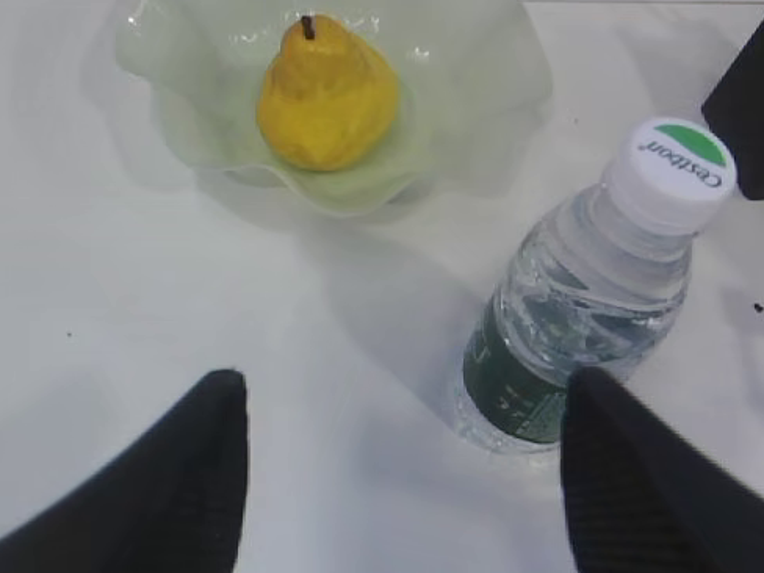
If the yellow pear were pushed straight toward the bottle at (591, 291), which way would it move from the camera's view, left or right?
right
Moving the center of a region of interest from the bottle at (591, 291) over to the yellow pear, is the horizontal move to the left or right?
left
To make 'the bottle at (591, 291) is ___ the camera than the yellow pear' true, which would you put in the blank, closer to or farther from?
closer to
